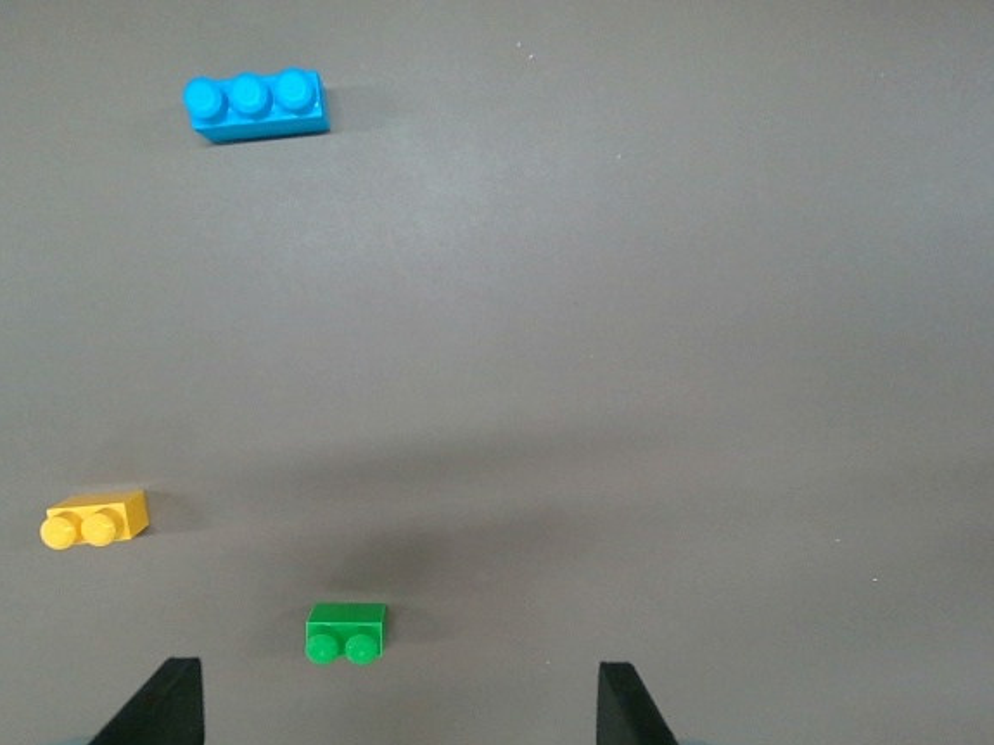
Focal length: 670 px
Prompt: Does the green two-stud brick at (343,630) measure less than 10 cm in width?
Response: Yes.

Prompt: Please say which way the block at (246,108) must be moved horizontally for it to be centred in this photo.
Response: right

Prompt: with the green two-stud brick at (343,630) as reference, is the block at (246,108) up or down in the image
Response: up

